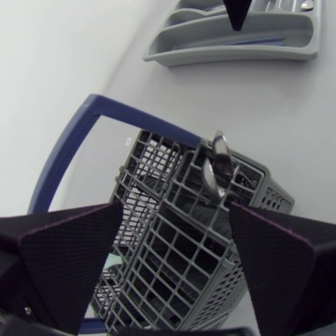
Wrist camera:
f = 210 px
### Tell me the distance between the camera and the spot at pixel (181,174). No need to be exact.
Around 17 cm.

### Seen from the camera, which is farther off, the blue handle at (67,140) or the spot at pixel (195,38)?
The spot at pixel (195,38).

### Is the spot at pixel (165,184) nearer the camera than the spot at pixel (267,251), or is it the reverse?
The spot at pixel (267,251).

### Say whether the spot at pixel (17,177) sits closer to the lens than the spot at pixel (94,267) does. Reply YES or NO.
NO.

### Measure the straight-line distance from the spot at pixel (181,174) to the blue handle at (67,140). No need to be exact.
Around 9 cm.

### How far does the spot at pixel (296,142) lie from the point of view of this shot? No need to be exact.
Around 22 cm.

